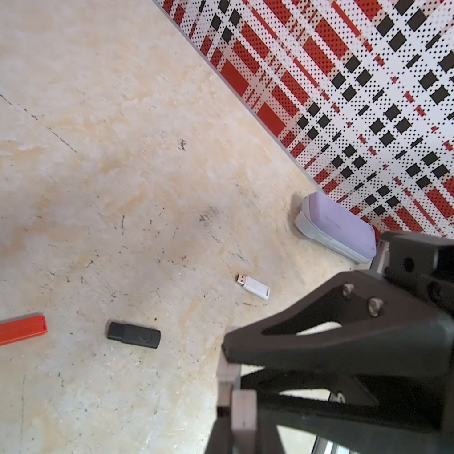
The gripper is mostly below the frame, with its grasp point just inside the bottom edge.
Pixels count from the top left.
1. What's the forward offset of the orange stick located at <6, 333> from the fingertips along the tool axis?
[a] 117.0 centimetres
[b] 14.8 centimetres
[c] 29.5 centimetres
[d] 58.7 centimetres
b
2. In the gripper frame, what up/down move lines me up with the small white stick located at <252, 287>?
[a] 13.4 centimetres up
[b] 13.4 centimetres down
b
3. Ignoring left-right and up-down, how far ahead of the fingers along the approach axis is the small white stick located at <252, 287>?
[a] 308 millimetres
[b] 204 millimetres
a
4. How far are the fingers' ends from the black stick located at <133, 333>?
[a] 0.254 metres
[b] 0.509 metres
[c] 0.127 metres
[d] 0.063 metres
a
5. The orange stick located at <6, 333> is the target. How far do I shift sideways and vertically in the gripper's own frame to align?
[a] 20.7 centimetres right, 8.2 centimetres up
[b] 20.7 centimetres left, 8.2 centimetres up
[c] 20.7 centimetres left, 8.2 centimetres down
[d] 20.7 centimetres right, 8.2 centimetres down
c
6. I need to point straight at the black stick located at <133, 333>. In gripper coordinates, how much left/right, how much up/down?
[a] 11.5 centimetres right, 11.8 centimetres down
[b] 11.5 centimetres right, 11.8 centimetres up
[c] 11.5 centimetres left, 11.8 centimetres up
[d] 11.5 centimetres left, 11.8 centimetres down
d
